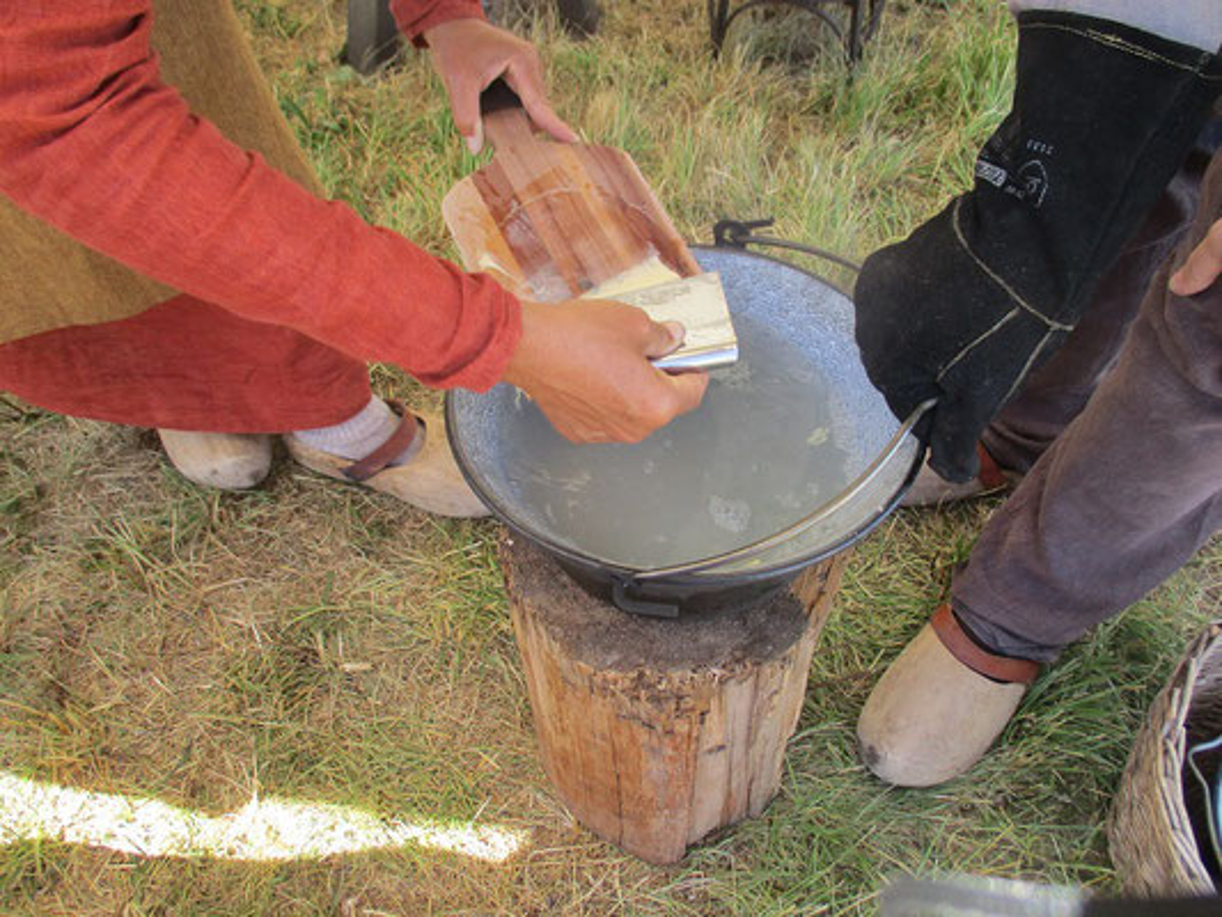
Q: Would a 0.13 m slot accommodate the wooden stump widthwise?
a) Yes
b) No
A: b)
Q: Of the two, the wooden stump and the bucket handle at x=803, y=521, which one is farther back?
a) the bucket handle
b) the wooden stump
A: b)
Q: What's the distance between the bucket handle at x=803, y=521 and the wooden stump at x=661, y=702?
a) 0.16 m
b) 0.28 m
c) 0.09 m
A: b)
Q: what depth is the metal bucket at
a) 1.27 m
b) 0.61 m
c) 0.30 m
A: a)
Q: Could you tell me the width of the metal bucket?
a) 0.64 m
b) 0.38 m
A: b)
